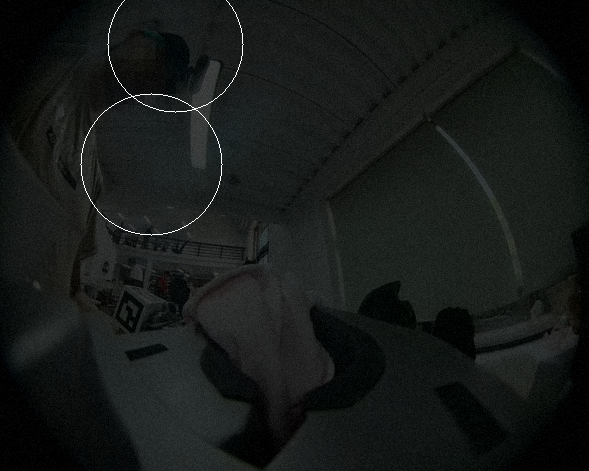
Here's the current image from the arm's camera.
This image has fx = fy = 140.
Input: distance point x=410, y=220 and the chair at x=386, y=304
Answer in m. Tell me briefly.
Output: Around 1.13m.
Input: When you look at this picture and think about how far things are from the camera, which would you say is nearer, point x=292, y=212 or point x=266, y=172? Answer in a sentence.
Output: Point x=266, y=172 is closer.
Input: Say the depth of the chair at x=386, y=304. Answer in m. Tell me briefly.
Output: About 0.42m from the camera.
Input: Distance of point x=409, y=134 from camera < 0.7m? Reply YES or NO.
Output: NO
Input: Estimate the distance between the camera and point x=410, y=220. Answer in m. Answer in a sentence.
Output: I'd estimate 1.13m.
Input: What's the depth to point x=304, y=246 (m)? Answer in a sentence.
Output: That's 2.42m.
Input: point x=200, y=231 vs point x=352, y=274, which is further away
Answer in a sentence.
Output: It would be point x=200, y=231.
